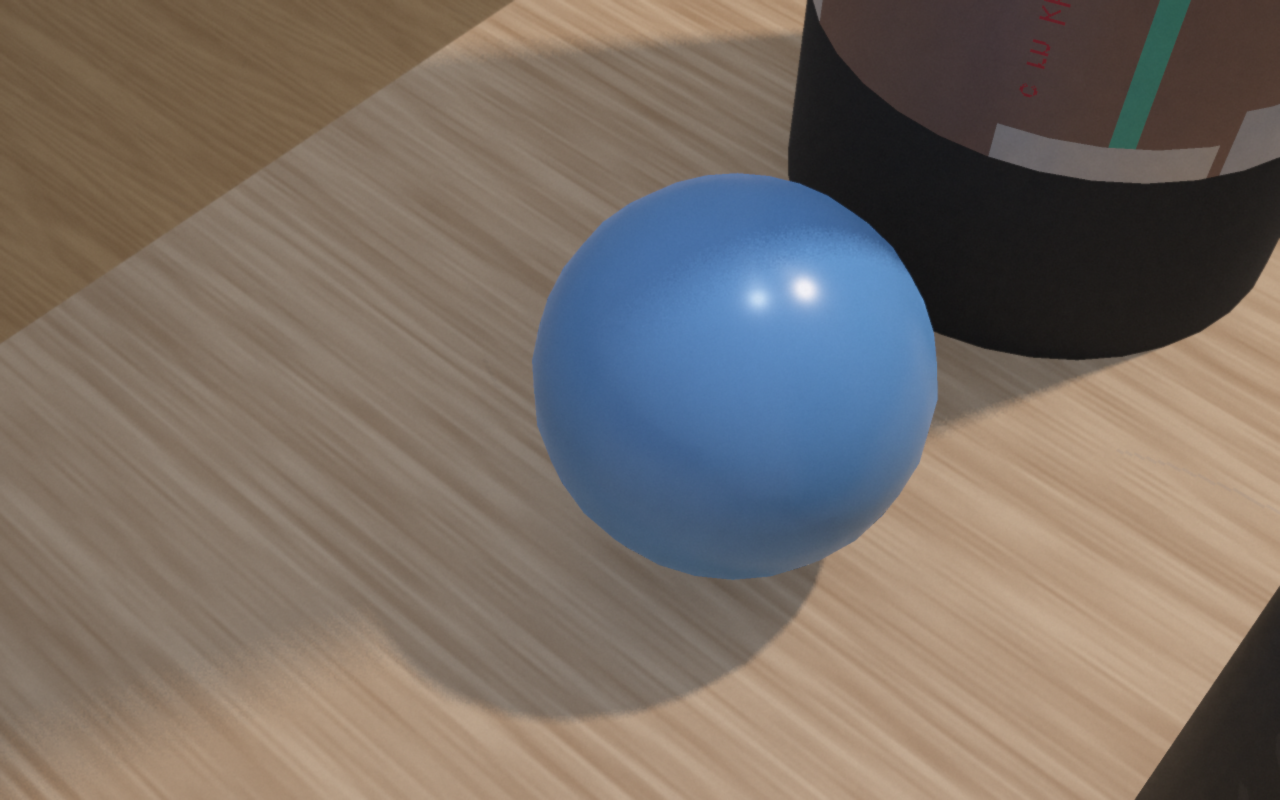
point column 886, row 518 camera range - 9.0 inches
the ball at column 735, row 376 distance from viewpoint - 7.1 inches
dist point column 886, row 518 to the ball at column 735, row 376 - 2.3 inches
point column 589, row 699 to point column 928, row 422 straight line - 2.4 inches
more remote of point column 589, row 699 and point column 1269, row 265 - point column 1269, row 265
